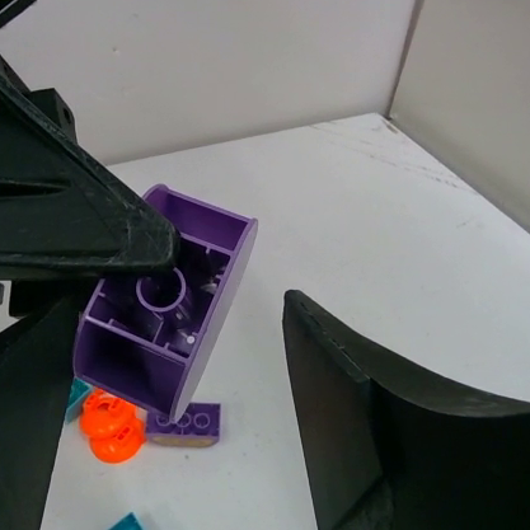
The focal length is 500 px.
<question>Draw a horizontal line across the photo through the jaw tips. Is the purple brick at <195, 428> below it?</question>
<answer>yes</answer>
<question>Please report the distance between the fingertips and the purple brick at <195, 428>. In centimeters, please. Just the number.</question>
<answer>30.2</answer>
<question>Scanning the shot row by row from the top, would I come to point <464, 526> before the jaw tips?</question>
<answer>no</answer>
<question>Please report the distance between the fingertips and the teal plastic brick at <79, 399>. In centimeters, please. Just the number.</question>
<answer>33.1</answer>
